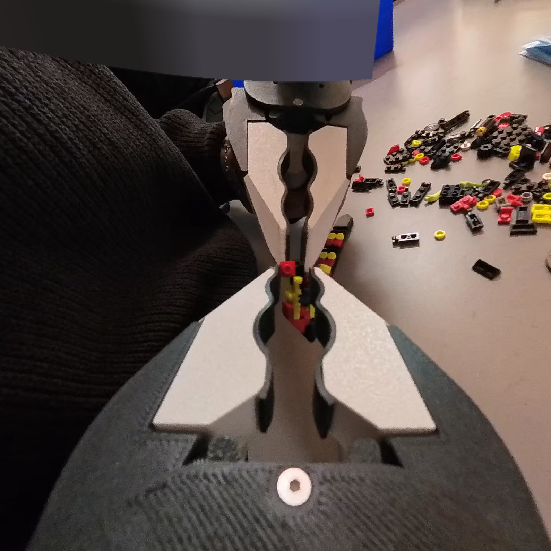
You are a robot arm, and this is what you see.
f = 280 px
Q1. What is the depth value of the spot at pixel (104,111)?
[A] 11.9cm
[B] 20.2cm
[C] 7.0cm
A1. B

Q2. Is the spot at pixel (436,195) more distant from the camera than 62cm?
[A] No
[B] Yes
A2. A

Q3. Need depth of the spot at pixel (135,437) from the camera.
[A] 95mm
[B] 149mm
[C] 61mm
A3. C

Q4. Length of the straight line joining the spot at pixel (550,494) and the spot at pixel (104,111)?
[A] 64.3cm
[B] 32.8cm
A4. B

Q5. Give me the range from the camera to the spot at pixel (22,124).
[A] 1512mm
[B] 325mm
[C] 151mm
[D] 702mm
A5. C

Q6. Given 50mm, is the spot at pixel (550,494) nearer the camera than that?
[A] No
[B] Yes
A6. A

